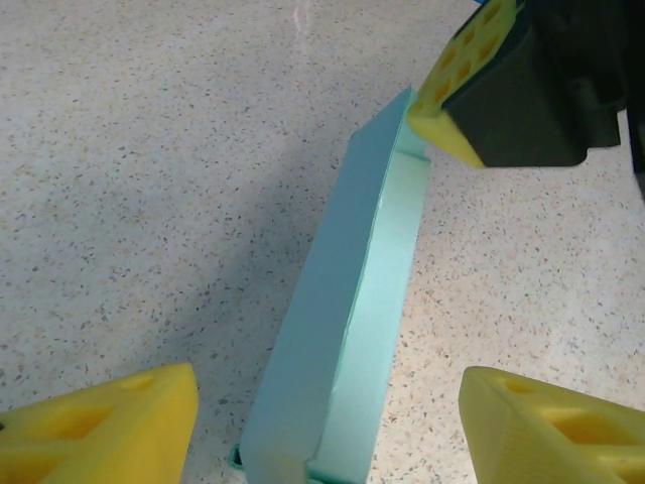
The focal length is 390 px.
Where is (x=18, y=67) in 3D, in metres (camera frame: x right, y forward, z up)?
(-0.261, 0.334, 0.150)

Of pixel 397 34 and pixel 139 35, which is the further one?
pixel 397 34

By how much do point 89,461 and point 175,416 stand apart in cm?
2.8

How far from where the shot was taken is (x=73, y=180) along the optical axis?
279 millimetres

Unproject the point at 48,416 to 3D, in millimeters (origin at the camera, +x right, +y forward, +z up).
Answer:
(-47, 66, -30)

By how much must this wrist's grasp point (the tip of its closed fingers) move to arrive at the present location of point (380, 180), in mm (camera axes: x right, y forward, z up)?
(23, 69, 59)

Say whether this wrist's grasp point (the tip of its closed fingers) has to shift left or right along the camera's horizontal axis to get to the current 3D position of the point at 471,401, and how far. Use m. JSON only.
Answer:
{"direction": "right", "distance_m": 0.032}

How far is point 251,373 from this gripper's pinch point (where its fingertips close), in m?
0.146

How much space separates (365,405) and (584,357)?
8.37 inches

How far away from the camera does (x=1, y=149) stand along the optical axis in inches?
11.19

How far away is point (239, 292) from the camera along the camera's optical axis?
25.1cm

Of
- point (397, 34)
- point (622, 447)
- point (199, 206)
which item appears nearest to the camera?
point (622, 447)

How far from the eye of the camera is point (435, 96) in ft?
0.514

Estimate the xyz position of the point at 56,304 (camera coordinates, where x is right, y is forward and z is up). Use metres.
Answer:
(-0.157, 0.230, -0.037)

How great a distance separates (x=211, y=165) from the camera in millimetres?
306

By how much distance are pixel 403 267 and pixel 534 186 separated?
0.835 feet

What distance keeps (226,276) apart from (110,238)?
0.082 metres

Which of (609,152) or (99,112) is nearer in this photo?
(99,112)

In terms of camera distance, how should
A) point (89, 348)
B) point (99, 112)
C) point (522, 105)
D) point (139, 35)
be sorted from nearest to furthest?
point (522, 105) < point (89, 348) < point (99, 112) < point (139, 35)

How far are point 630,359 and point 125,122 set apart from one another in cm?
41.4

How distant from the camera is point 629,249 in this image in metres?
0.321

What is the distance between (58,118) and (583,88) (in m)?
0.349

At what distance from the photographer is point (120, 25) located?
1.269ft

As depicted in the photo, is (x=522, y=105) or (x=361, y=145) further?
(x=361, y=145)

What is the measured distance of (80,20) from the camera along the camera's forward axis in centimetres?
38.1

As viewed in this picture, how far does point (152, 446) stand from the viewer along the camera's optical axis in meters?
0.071

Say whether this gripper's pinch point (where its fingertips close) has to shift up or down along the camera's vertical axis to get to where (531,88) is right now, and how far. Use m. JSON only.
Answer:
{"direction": "up", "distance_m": 0.084}
